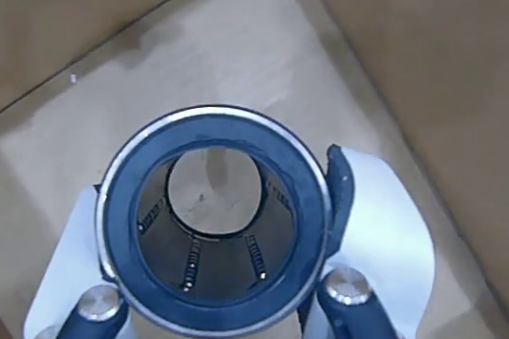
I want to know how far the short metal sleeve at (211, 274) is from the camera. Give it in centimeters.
11.0

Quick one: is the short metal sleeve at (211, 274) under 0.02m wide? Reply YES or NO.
NO.

